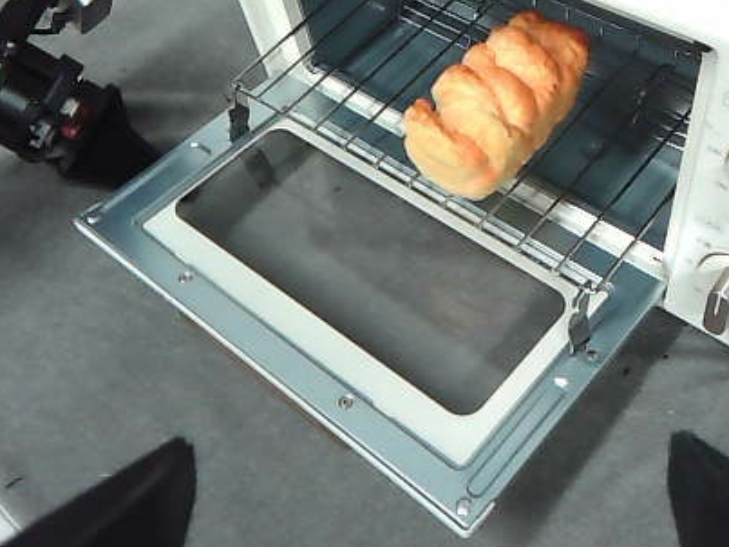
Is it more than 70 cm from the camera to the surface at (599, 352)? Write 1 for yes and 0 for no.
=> 0
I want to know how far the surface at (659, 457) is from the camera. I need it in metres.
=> approximately 0.396 m
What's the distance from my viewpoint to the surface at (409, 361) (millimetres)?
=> approximately 453 mm
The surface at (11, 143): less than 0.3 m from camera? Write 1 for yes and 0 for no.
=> 0
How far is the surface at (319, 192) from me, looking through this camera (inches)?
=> approximately 21.0 in
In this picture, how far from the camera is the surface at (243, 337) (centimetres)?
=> approximately 42.3 cm
